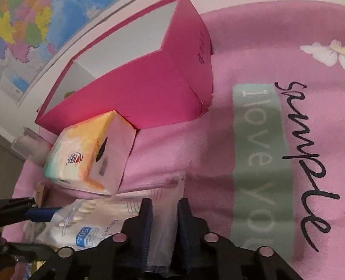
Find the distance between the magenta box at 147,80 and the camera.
About 15.1 cm.
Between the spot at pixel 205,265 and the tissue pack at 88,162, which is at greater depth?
The tissue pack at 88,162.
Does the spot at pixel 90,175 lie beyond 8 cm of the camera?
Yes.
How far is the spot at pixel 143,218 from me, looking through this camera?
About 8.7 cm.
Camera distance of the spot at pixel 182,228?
About 8.4 cm.
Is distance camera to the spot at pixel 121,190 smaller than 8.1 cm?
No.
